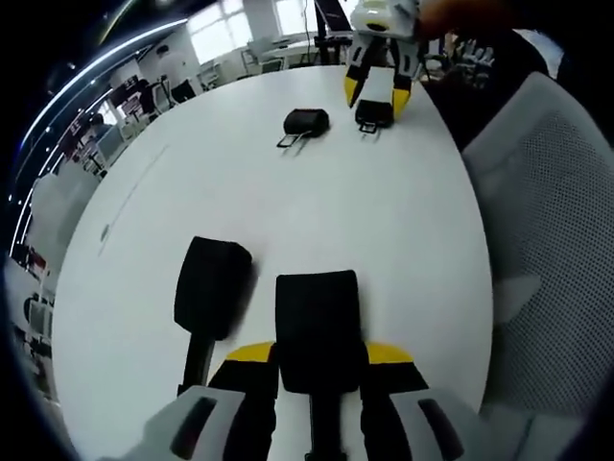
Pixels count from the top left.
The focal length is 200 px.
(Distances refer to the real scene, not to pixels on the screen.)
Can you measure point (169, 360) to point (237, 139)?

0.293 metres

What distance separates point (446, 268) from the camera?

0.139 metres

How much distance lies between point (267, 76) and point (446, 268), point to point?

0.669 metres

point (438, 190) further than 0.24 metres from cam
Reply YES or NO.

NO

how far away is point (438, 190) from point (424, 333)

0.139 metres

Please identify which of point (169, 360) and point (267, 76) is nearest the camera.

Point (169, 360)

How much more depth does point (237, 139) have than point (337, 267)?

0.107 metres

